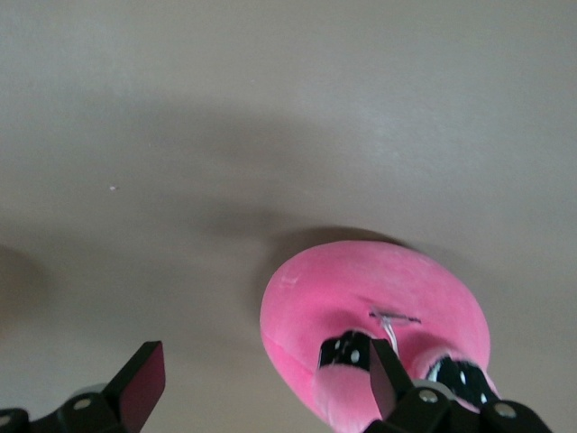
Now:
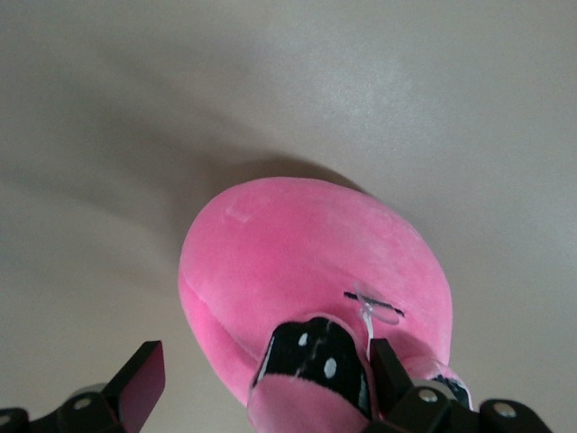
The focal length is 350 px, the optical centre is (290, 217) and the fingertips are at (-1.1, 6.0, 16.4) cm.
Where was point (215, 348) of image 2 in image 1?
[293, 376]
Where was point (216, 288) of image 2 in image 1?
[284, 332]
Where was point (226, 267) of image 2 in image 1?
[287, 316]
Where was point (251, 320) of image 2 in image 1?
[310, 347]
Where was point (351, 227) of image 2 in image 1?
[366, 268]
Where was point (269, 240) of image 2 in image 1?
[311, 290]
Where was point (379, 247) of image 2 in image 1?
[392, 277]
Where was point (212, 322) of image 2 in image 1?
[287, 358]
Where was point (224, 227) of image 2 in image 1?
[282, 290]
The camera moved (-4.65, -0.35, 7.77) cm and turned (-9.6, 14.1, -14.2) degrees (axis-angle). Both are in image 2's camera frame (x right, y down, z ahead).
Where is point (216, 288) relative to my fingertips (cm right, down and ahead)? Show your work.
Same point in image 1: (284, 332)
Lens distortion: small
With the camera's turn undone = (284, 332) rotated by (9.6, -14.1, 14.2) degrees = (177, 258)
Parallax in x = 177 - 216 = -39 px
Pixels from centre = 177 - 290 = -113 px
Depth = (focal length * move right - pixels from centre * move ahead) / parallax = (350 * (-4.65) - (-113) * 7.77) / (-39) = (-1627.5 - (-878.01)) / (-39) = -749.49 / (-39) = 19.2 cm
Right of the camera = (x - centre x) * depth / focal length = (216 - 290) * 19.2 / 350 = -4.1 cm
Down from the camera = (y - centre y) * depth / focal length = (288 - 217) * 19.2 / 350 = 3.9 cm
Offset = (right, down, depth) - fingertips = (-4.1, 3.9, 19.2) - (-1.1, 6.0, 16.4) = (-3.0, -2.1, 2.8) cm
Between the fingers? no
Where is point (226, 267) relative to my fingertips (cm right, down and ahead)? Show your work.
Same point in image 1: (287, 316)
Lens distortion: small
With the camera's turn undone = (287, 316) rotated by (9.6, -14.1, 14.2) degrees = (184, 243)
Parallax in x = 184 - 226 = -42 px
Pixels from centre = 184 - 290 = -106 px
Depth = (focal length * move right - pixels from centre * move ahead) / parallax = (350 * (-4.65) - (-106) * 7.77) / (-42) = (-1627.5 - (-823.62)) / (-42) = -803.88 / (-42) = 19.1 cm
Right of the camera = (x - centre x) * depth / focal length = (226 - 290) * 19.1 / 350 = -3.5 cm
Down from the camera = (y - centre y) * depth / focal length = (267 - 217) * 19.1 / 350 = 2.7 cm
Offset = (right, down, depth) - fingertips = (-3.5, 2.7, 19.1) - (-1.1, 6.0, 16.4) = (-2.4, -3.3, 2.7) cm
Between the fingers? no
